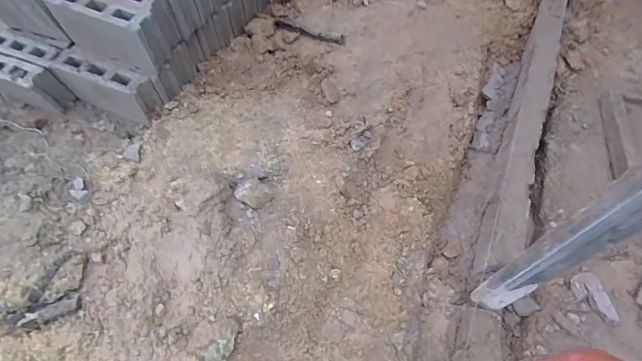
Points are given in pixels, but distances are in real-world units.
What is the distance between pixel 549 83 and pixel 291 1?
1372 mm

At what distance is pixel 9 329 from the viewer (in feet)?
3.94

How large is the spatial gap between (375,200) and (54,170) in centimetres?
129.9

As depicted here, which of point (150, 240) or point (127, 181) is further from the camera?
point (127, 181)

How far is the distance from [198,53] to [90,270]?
102.1 centimetres

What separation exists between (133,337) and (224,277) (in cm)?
29.2

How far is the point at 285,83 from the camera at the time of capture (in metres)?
1.73

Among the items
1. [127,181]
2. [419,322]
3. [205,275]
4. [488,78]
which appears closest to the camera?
[205,275]

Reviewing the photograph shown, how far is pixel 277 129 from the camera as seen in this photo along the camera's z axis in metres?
1.56

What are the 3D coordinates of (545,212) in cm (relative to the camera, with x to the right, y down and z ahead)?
(88.1, 12.4, 153.7)

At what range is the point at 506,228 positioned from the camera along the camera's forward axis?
1.35m

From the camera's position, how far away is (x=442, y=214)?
150.8 centimetres

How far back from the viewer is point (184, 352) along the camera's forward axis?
3.551 feet

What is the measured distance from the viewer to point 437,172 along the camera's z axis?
60.29 inches

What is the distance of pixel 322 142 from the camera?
151.7 centimetres

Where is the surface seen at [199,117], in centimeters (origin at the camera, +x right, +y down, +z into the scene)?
(-50.9, -26.6, 164.3)

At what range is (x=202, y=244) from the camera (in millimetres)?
1238

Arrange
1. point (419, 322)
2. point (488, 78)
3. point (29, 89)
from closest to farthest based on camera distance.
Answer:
point (419, 322) → point (29, 89) → point (488, 78)

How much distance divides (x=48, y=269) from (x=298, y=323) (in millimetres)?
893

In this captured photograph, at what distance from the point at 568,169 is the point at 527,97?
366mm

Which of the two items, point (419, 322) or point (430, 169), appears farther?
point (430, 169)

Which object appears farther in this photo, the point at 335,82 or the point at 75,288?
the point at 335,82

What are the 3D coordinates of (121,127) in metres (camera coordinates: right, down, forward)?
(-0.872, -0.233, 1.708)
